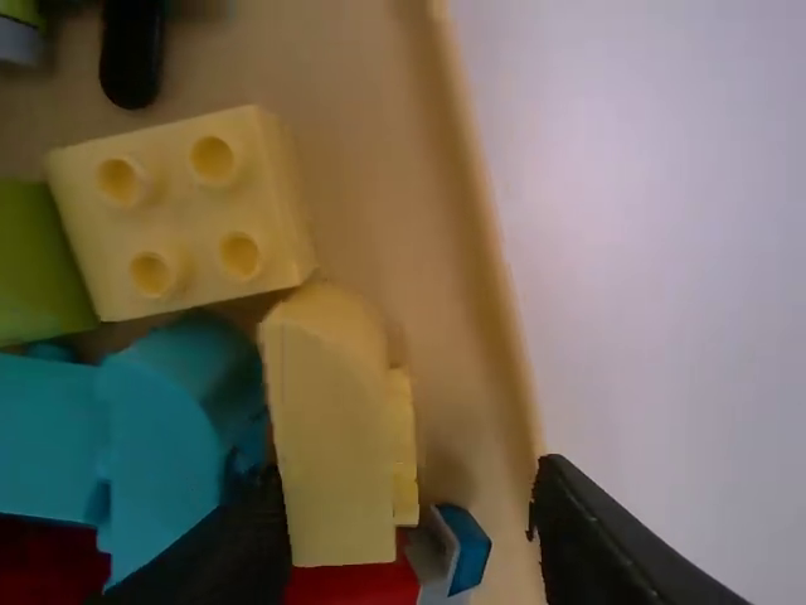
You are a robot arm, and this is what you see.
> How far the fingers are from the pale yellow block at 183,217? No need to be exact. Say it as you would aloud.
sixty-six millimetres
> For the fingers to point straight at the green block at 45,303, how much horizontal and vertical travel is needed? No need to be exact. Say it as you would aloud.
left sixty-nine millimetres, up thirty-three millimetres
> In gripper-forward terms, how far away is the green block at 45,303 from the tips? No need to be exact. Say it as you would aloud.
twelve millimetres
